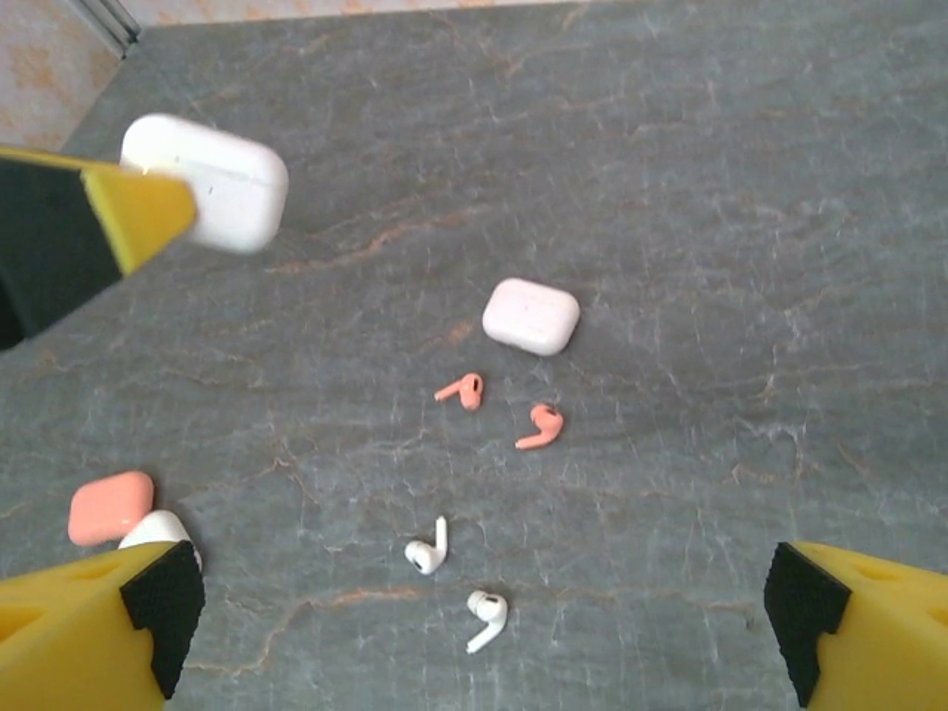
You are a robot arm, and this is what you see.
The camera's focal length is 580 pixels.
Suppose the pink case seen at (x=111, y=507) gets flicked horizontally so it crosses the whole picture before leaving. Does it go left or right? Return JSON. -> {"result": "right"}
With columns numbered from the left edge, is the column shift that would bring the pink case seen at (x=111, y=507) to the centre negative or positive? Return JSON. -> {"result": "positive"}
